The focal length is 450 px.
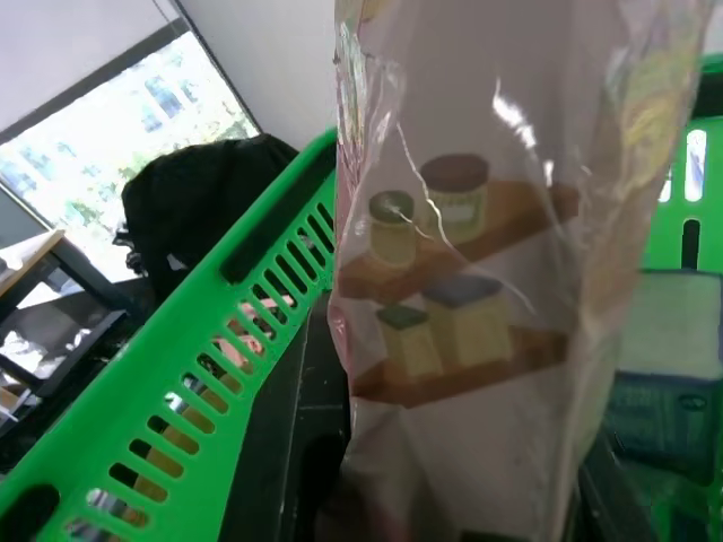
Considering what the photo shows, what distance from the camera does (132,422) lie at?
7.86 inches

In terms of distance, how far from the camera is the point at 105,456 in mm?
188

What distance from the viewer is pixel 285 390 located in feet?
0.222

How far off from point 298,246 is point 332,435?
24.7 centimetres

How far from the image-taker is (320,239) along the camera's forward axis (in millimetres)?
317

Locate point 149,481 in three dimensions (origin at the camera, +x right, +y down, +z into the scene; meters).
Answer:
(-0.104, 0.102, 0.215)

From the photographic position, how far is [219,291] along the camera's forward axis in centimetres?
24.8

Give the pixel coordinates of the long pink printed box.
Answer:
[475,248]

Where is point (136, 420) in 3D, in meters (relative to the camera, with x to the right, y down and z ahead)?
(-0.103, 0.068, 0.201)

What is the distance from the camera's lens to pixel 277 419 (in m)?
0.064

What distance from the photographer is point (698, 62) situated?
61 mm

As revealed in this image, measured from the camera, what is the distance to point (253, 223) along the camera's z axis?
0.273 metres

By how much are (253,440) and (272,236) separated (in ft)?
0.753

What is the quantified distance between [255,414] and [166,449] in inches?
7.07
